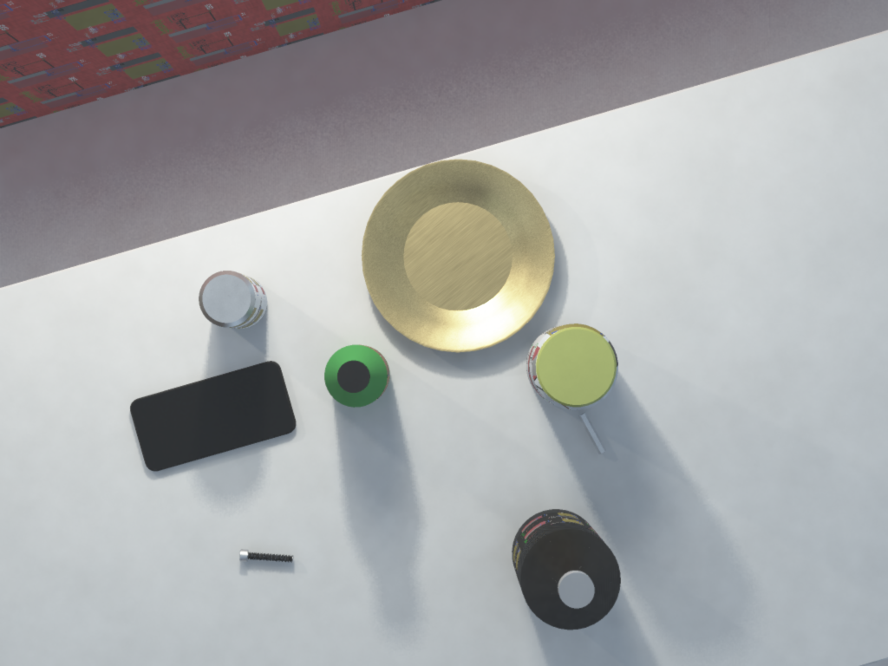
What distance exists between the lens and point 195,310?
2009mm

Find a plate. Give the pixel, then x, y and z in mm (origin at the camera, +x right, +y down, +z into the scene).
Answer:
(458,255), at (14, -77, 2006)

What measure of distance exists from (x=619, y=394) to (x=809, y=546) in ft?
0.793

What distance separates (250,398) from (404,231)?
225 mm

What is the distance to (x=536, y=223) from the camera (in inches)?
78.38

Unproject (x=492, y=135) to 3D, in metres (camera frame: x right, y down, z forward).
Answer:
(0.068, -0.276, 2.824)

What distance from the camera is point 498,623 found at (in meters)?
2.007

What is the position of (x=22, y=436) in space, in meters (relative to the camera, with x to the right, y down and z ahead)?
(-0.418, 0.103, 2.008)

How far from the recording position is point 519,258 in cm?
200.3

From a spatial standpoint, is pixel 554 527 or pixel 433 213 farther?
pixel 433 213

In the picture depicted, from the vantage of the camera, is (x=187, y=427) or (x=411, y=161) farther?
(x=411, y=161)

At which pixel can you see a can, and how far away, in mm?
(232,300), 1876 mm

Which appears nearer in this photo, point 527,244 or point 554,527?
point 554,527

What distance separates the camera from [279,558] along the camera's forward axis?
1.999 meters

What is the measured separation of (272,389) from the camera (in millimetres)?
2001

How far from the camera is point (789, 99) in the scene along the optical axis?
6.599 ft

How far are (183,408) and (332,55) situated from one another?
95.1 centimetres

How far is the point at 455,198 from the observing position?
2.005 meters

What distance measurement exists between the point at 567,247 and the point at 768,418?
26.2 centimetres
